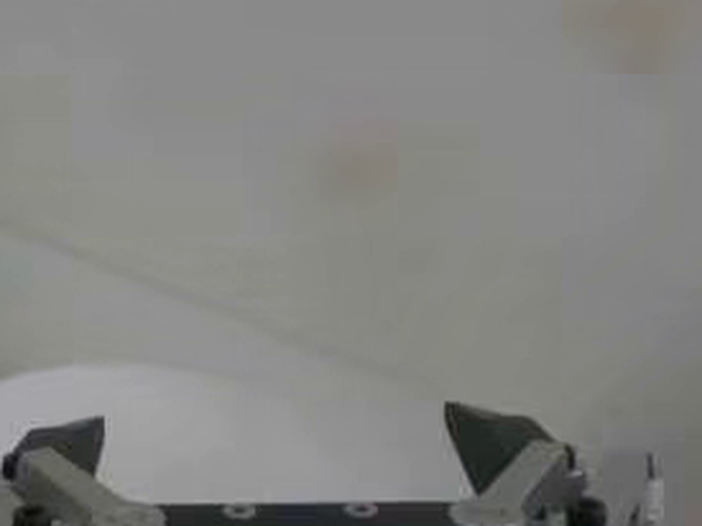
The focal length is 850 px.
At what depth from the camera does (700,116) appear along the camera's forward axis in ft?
2.127

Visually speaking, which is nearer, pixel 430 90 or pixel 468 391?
pixel 430 90

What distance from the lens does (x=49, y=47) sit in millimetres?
614

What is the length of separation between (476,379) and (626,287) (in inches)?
5.37

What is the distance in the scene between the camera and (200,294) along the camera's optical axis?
26.45 inches

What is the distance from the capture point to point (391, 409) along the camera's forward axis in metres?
0.639

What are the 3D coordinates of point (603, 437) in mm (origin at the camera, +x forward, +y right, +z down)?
(728, 203, 142)

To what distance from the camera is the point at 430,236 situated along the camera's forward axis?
670 millimetres

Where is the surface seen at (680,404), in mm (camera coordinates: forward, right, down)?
(720, 260, 112)

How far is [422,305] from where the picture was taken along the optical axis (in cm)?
68.7

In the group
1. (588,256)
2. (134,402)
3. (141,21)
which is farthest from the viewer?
(588,256)

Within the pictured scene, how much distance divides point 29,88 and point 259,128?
0.591ft

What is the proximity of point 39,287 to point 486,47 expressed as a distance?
36.5 cm

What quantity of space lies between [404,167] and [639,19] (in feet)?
0.640

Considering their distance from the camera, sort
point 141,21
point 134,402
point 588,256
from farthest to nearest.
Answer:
point 588,256, point 141,21, point 134,402

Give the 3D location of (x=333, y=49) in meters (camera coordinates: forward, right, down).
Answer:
(0.624, -0.015, -0.158)

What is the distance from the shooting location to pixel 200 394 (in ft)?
1.582

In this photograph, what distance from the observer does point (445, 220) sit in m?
0.666

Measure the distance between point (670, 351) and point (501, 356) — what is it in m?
0.130

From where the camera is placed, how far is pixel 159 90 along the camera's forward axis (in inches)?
24.67

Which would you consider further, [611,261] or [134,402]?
[611,261]

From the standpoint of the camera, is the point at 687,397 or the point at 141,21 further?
the point at 687,397

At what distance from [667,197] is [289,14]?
315 millimetres
